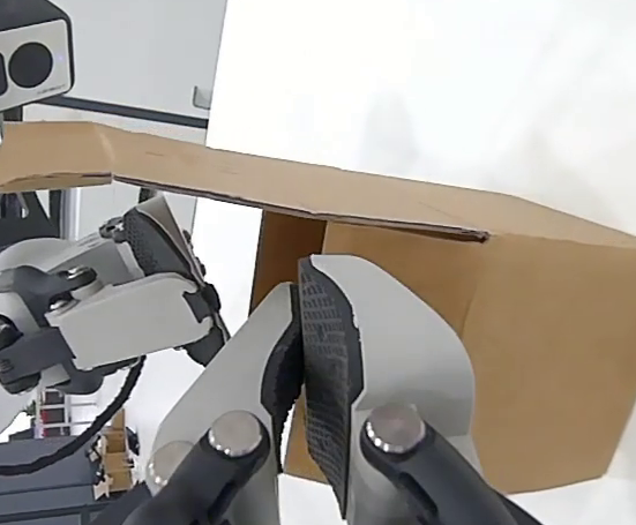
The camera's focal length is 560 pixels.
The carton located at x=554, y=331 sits 141 mm from the camera.
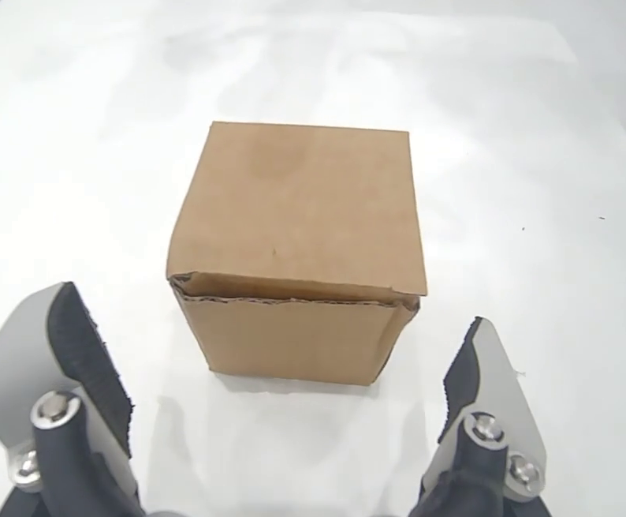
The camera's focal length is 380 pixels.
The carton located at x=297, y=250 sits 123 mm from the camera.
